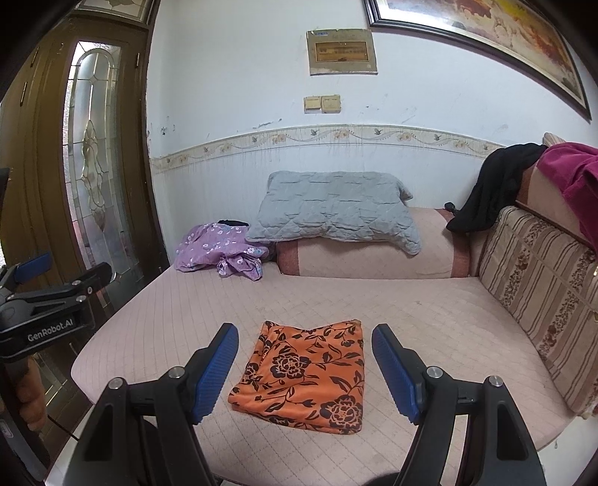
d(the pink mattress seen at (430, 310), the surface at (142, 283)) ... 1.45 m
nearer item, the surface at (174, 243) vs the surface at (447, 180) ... The surface at (447, 180)
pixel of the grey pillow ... (333, 208)
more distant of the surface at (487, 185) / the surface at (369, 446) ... The surface at (487, 185)
